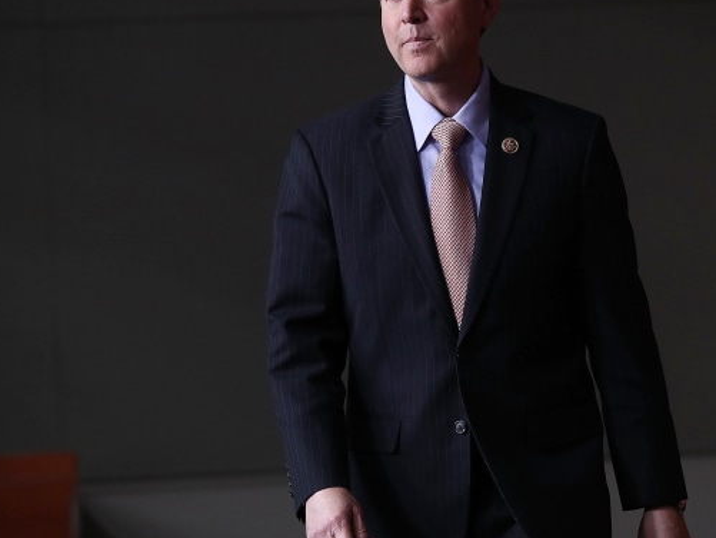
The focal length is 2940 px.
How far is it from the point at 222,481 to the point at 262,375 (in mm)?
346

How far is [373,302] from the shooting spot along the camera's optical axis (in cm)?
413

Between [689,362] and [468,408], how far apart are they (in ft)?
16.9

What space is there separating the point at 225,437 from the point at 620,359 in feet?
16.2

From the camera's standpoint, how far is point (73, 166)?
29.4 ft

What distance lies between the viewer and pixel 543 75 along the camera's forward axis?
9.02 m

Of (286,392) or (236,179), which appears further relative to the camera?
(236,179)

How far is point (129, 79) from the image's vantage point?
895cm

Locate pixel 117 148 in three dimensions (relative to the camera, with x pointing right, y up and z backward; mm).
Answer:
(-729, 367, -8964)

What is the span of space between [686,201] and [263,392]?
1429 mm

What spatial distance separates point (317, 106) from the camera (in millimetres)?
8956

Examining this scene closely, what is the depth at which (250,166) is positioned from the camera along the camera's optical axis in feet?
29.4

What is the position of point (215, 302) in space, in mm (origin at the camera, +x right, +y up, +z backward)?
(-436, -102, -8999)

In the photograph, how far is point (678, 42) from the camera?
9037mm

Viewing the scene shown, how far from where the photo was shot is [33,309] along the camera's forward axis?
897 cm

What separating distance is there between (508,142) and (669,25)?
16.2ft

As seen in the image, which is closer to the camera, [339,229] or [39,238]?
[339,229]

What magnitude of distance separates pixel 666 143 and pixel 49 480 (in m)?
2.14

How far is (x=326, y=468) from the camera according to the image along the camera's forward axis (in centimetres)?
400

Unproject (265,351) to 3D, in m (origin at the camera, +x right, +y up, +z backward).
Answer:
(-0.29, -0.25, -9.05)
